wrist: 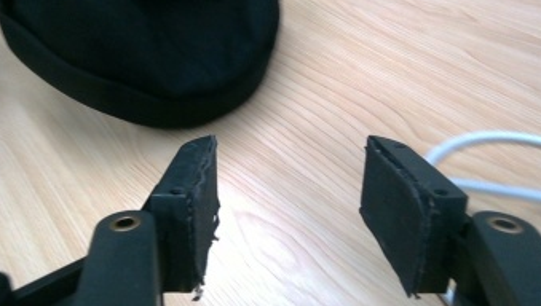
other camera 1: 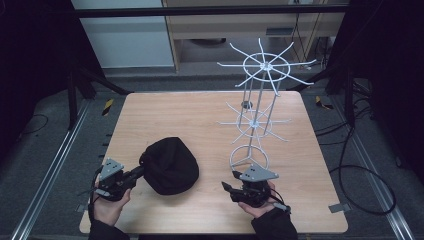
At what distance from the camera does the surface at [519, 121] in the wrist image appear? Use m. Approx. 0.230 meters
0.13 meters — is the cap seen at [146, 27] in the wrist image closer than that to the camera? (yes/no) No
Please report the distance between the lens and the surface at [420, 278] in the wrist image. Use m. Approx. 0.076 meters
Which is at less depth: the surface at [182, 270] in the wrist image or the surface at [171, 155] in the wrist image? The surface at [182, 270] in the wrist image
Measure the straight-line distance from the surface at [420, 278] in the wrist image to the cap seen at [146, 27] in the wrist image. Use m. Approx. 0.195 meters
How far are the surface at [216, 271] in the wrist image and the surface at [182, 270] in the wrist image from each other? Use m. Approx. 0.110 meters
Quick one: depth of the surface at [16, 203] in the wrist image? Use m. Approx. 0.209 meters
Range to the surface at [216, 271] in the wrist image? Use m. Approx. 0.178 meters
